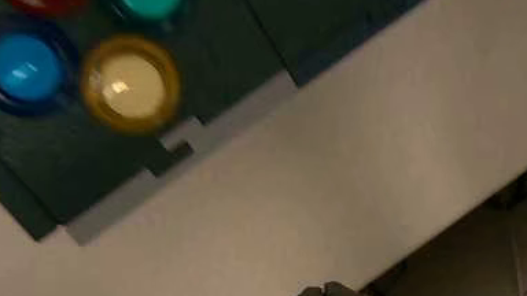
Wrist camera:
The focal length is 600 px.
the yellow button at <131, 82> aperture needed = 33 millimetres.
